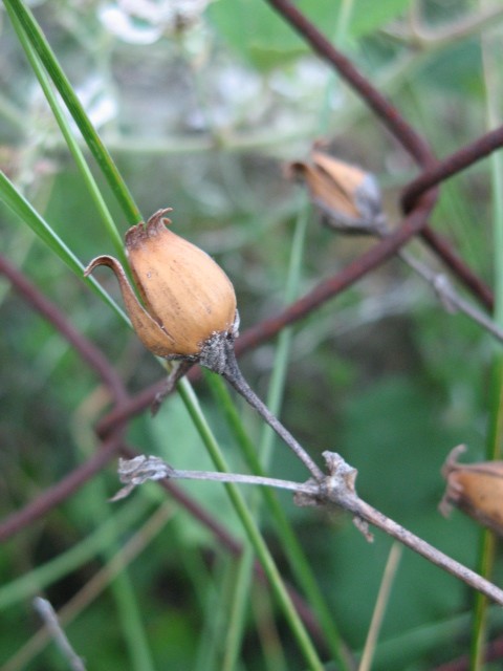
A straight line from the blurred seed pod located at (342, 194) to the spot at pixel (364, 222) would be 0.5 cm long.
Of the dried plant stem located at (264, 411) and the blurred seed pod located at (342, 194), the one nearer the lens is the dried plant stem.
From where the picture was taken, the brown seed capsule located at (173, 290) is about 9.3 cm away.
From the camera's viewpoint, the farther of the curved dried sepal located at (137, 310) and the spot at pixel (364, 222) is the spot at pixel (364, 222).
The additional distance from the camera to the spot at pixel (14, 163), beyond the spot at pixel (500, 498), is 5.2 cm.
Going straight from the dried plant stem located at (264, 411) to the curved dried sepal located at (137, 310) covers 1.4 cm.
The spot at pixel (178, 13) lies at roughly 18.8 cm from the camera.
